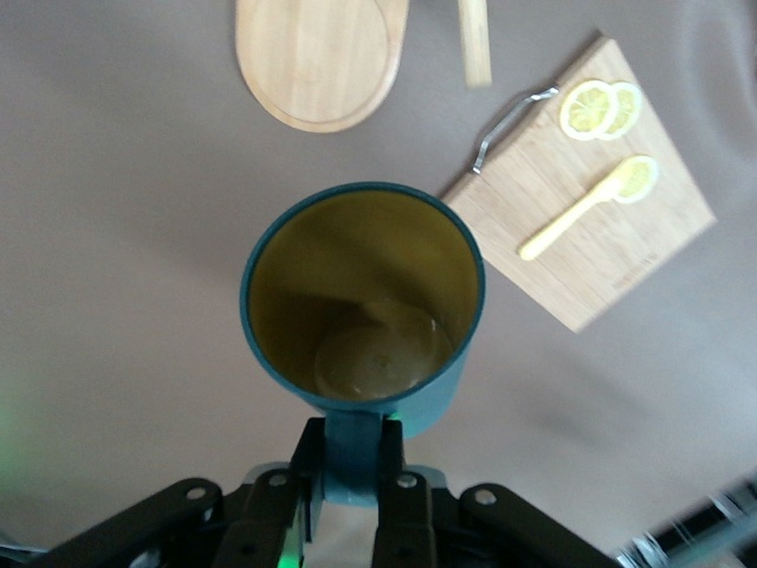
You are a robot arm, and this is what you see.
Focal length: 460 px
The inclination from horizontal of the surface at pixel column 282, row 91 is 2 deg.
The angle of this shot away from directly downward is 38 deg.
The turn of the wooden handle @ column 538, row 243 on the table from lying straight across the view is 45 deg.
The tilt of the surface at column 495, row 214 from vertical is 89 deg.
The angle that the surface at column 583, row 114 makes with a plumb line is 87 deg.
